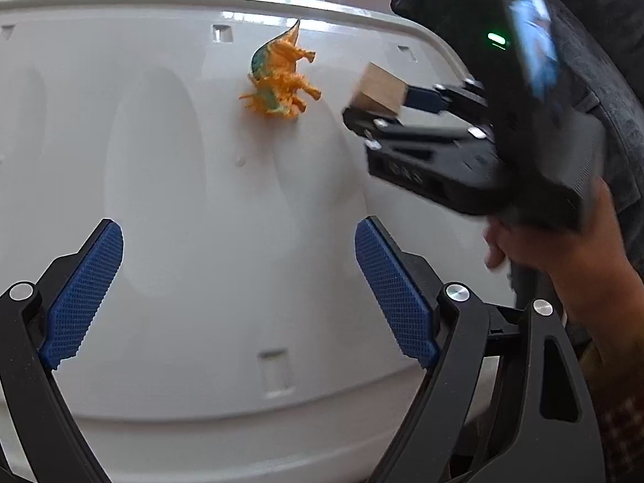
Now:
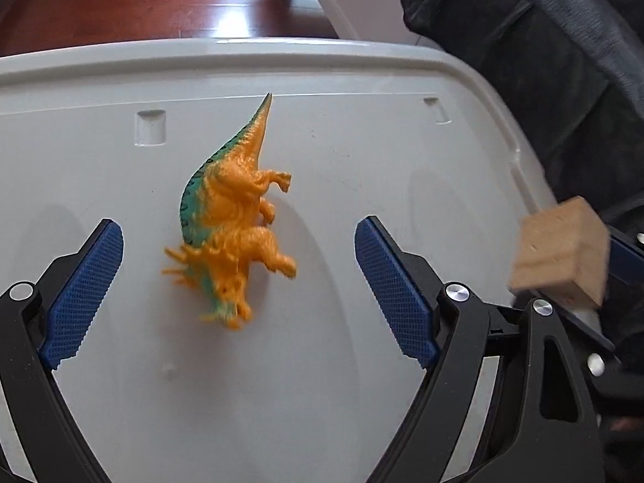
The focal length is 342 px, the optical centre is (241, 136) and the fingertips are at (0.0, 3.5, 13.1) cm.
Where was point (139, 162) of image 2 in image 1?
[217, 49]
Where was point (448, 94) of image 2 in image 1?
[417, 47]
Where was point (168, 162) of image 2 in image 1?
[238, 51]
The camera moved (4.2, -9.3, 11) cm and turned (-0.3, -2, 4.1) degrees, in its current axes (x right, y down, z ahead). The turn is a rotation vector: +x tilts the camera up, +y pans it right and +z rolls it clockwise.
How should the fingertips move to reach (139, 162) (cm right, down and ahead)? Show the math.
In image 1: (217, 49)
Lens distortion: small
Corrected for the turn = (217, 49) rotated by (0.3, 2, -4.1) degrees = (223, 49)
Parallax in y = 49 - 162 = -113 px
Pixels from centre = 49 - 136 = -87 px
Depth = (focal length * move down - pixels from centre * move ahead) / parallax = (342 * (-9.3) - (-87) * 11) / (-113) = (-3180.6 - (-957)) / (-113) = -2223.6 / (-113) = 19.7 cm
Right of the camera: about -6.1 cm
Down from the camera: about 1.6 cm
Offset = (right, down, depth) - fingertips = (-6.1, 1.6, 19.7) - (0.0, 3.5, 13.1) = (-6.1, -1.9, 6.6) cm
Between the fingers? no
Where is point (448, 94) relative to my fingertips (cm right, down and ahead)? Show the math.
In image 1: (417, 47)
Lens distortion: too large to triangulate
Estimated depth: about 26.7 cm
Right of the camera: about 18.8 cm
Down from the camera: about -3.8 cm
Offset = (right, down, depth) - fingertips = (18.8, -3.8, 26.7) - (0.0, 3.5, 13.1) = (18.8, -7.3, 13.6) cm
Between the fingers? no
